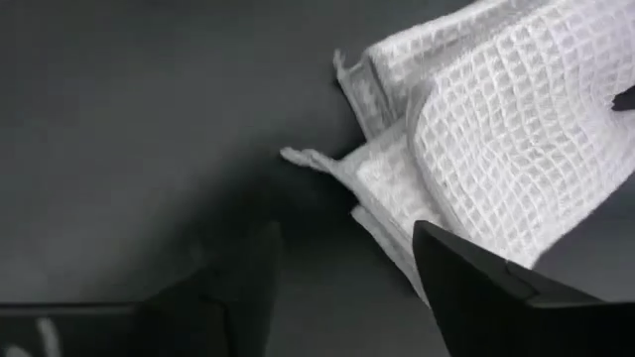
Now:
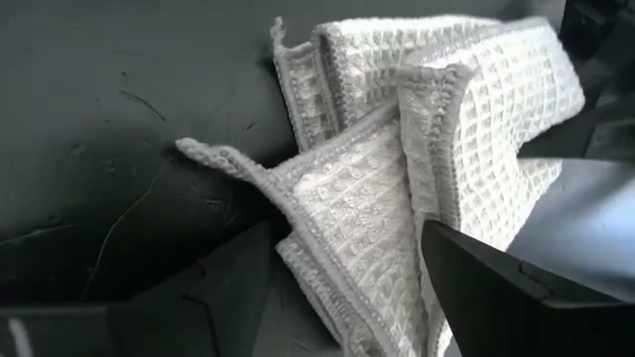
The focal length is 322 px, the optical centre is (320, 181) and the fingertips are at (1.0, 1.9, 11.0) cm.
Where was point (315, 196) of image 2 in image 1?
[371, 177]
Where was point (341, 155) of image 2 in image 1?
[389, 145]
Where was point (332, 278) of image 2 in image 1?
[391, 232]
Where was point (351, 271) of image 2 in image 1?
[405, 227]
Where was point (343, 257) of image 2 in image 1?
[398, 218]
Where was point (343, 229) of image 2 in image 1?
[395, 199]
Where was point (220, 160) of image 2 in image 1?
[307, 161]
